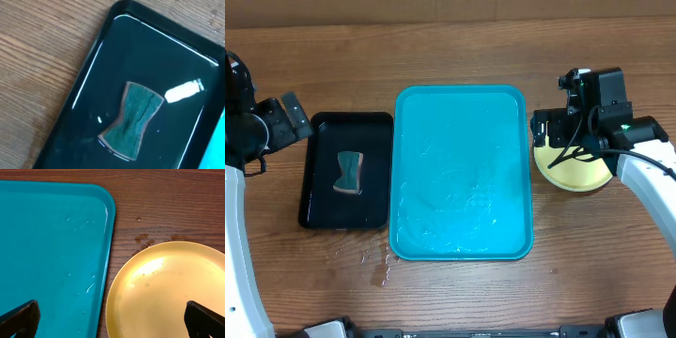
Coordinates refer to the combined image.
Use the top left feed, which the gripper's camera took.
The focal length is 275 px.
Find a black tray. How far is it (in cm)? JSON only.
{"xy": [88, 143], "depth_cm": 36.4}
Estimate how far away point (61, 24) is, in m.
0.373
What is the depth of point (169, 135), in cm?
37.7
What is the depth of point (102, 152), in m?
0.366
